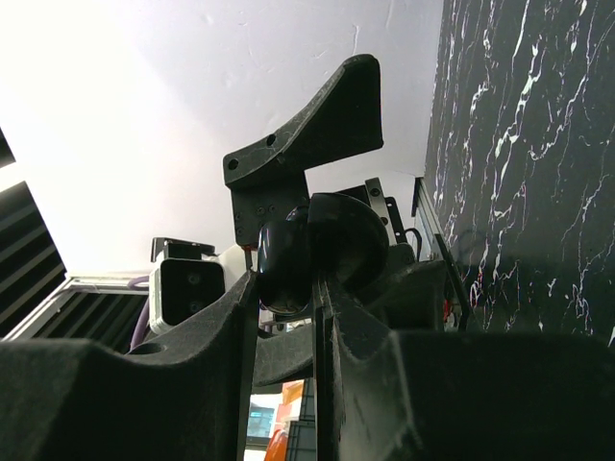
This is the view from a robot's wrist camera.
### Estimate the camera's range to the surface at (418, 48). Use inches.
That's 26.2 inches.

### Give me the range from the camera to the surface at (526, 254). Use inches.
Roughly 12.2 inches.

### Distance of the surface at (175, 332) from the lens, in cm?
Depth: 8.5 centimetres.

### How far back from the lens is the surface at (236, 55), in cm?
Estimated at 70.8 centimetres.

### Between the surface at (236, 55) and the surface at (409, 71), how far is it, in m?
It comes to 0.324 metres.

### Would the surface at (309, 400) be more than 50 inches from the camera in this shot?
Yes

